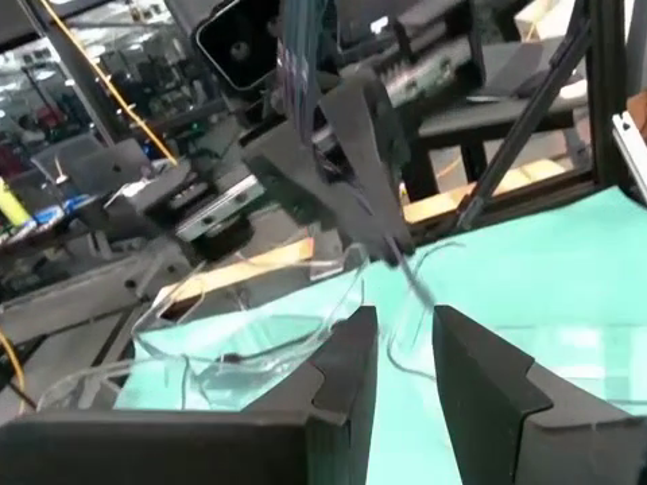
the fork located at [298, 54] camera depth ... 0.188 meters
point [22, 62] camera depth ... 3.079 meters
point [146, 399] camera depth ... 0.555 meters
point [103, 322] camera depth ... 2.801 meters
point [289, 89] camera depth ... 0.197 meters
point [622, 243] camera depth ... 0.480 meters
